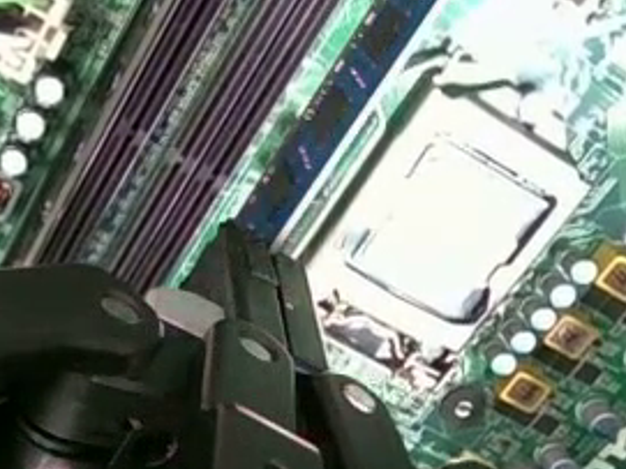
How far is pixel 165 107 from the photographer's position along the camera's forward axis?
0.20 metres

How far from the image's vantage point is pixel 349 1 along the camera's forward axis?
0.20 meters

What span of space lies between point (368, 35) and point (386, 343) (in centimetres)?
7.5

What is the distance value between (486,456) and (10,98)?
156mm

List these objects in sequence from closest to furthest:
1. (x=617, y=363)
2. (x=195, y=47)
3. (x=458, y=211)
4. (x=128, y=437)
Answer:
(x=128, y=437), (x=195, y=47), (x=458, y=211), (x=617, y=363)

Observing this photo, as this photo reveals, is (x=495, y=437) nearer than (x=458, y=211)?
No

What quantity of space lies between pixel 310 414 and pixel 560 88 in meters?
0.12

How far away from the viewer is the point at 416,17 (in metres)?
0.21

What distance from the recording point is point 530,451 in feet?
0.84

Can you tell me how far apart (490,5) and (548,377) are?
0.10 metres

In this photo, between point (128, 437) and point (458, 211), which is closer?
point (128, 437)

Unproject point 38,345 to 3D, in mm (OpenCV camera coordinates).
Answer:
(-30, 12, 97)

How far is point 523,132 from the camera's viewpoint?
0.22 m

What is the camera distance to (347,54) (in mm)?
208

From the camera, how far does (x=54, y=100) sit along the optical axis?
0.19 meters

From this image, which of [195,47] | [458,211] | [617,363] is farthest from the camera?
[617,363]

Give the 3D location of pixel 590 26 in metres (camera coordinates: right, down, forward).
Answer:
(0.059, -0.044, 0.213)

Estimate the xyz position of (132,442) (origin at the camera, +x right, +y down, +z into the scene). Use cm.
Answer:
(-2.2, 2.5, 10.7)

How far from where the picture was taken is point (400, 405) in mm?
246

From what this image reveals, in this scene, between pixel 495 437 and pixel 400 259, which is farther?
pixel 495 437

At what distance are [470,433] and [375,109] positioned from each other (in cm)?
9.5

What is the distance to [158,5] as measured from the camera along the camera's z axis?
0.19 metres

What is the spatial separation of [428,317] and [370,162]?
0.04 metres
